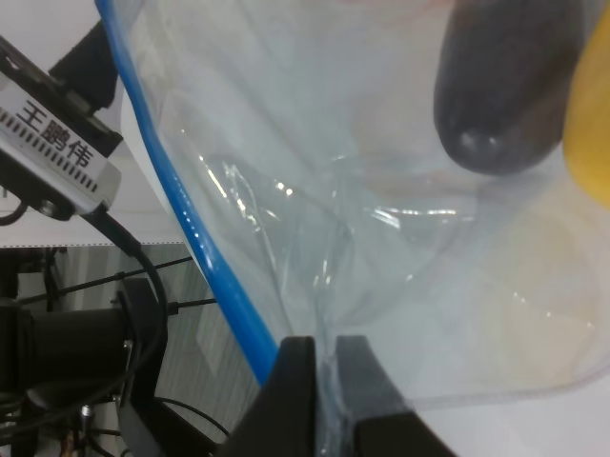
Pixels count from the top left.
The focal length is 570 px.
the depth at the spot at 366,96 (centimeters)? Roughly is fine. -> 31
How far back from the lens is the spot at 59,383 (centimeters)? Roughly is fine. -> 57
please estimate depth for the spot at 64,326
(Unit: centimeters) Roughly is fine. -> 58
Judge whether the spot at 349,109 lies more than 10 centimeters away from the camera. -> Yep
